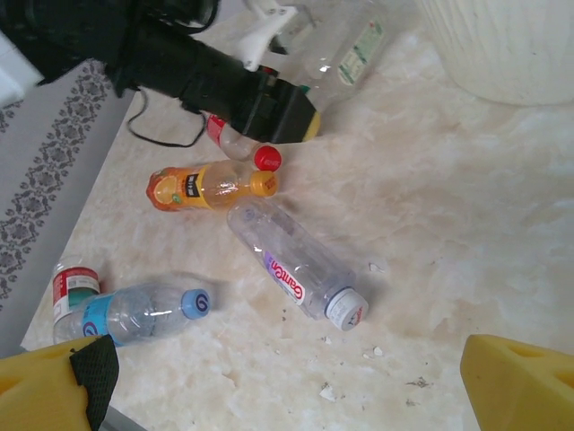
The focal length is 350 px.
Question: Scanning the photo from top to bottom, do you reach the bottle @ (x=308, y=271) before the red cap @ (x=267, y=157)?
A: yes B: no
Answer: B: no

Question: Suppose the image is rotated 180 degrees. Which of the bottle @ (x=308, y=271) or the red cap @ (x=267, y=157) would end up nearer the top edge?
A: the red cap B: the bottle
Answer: B: the bottle

